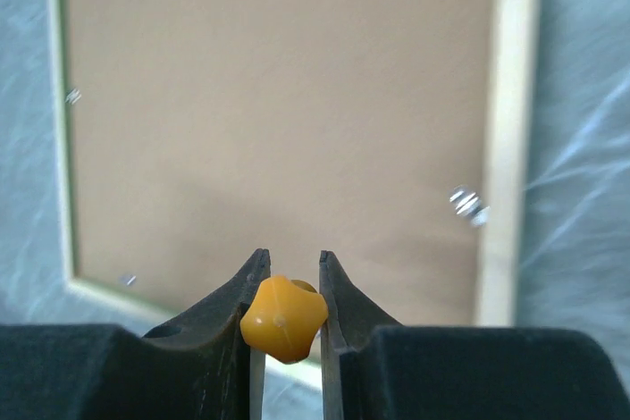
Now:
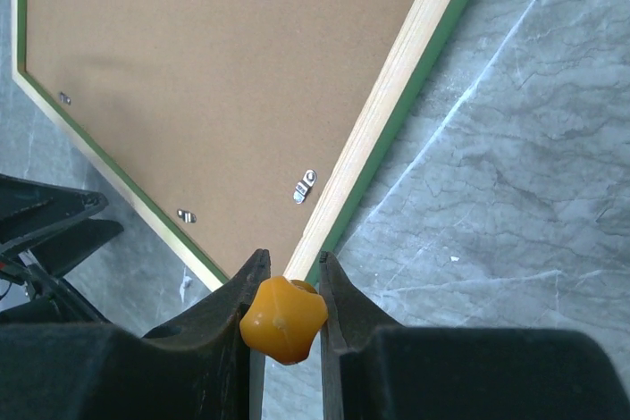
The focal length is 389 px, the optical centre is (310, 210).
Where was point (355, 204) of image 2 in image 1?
hidden
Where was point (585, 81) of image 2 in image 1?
[593, 320]
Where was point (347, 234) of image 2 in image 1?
hidden
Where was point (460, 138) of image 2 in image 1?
hidden
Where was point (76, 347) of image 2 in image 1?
on the gripper
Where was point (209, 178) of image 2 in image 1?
hidden
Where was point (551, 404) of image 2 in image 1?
on the gripper
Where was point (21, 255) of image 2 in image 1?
hidden
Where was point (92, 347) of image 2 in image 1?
on the gripper
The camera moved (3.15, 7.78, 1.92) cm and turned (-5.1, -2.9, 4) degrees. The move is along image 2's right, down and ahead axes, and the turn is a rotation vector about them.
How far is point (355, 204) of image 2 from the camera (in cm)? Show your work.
Match in image 1: hidden, so can't triangulate
Depth ~ 22.4 cm
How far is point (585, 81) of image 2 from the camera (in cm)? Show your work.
Match in image 1: (593, 320)
Lens distortion: small
Without the rotation = (593, 320) rotated by (5.1, 2.9, -4) degrees = (624, 266)
Shift in y = 266 - 81 = 185 px
Pixels from centre = 266 - 210 = 56 px
Depth = (focal length * move down - pixels from centre * move ahead) / shift = (389 * 7.78 - 56 * 1.92) / 185 = (3026.42 - 107.52) / 185 = 2918.9 / 185 = 15.8 cm
